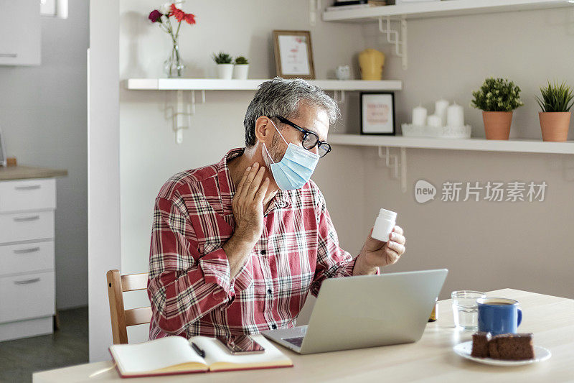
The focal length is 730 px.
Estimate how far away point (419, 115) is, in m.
3.340
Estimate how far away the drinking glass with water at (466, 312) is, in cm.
170.9
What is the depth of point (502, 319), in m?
1.572
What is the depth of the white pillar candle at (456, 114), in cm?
319.1
